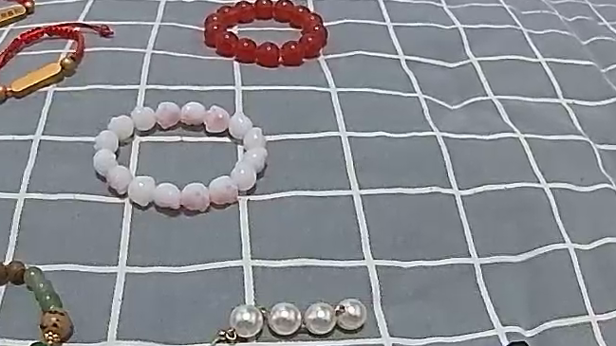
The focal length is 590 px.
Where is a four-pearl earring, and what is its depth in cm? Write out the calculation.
Location: (285, 320)
Edge pixels: (224, 327), (366, 309)
Size in the image = √((366 - 224)² + (327 - 309)²) = 143 px
Physical size ≈ 5.2 cm
Depth = focal length · physical size / size in the image = 590 · 5.2 / 143 = 21.5 cm
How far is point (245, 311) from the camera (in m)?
0.20
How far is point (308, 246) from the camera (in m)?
0.23
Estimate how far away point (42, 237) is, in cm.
23.2
